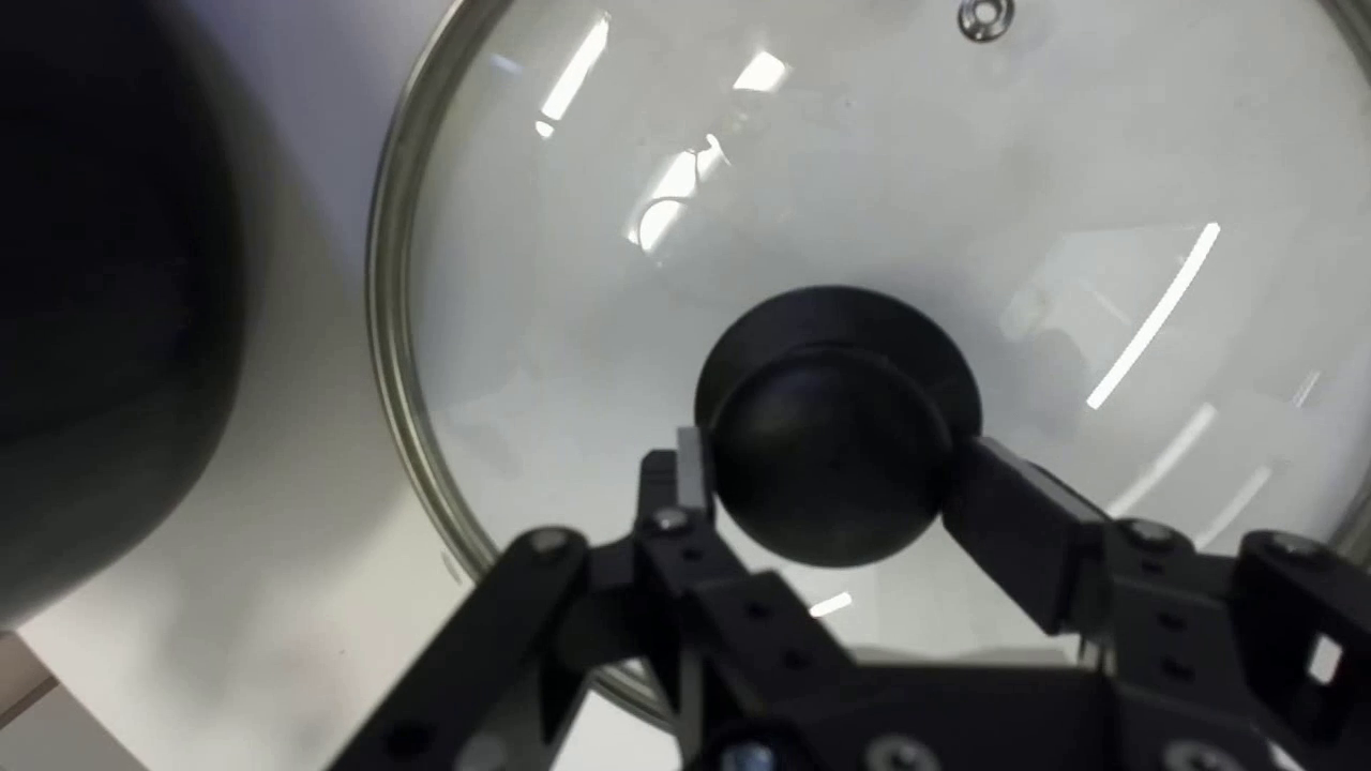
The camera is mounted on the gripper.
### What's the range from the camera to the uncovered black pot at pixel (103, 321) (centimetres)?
Approximately 16.7 centimetres.

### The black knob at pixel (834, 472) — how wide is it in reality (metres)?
roughly 0.058 metres

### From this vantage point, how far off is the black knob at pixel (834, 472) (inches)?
Roughly 6.2 inches.

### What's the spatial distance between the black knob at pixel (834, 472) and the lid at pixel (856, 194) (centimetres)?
approx 7.0 centimetres

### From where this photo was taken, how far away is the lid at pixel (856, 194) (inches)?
Its depth is about 7.3 inches.

